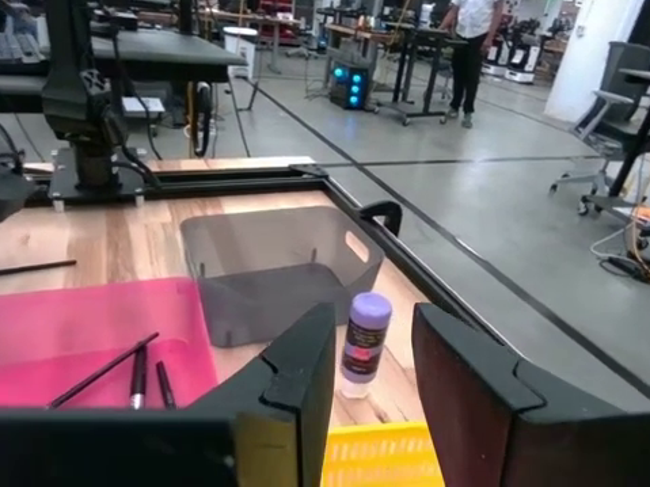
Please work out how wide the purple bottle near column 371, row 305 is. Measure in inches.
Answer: 1.2 in
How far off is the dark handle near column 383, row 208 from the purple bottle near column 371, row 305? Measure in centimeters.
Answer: 35.9 cm
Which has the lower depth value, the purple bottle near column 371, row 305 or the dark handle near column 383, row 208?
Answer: the purple bottle
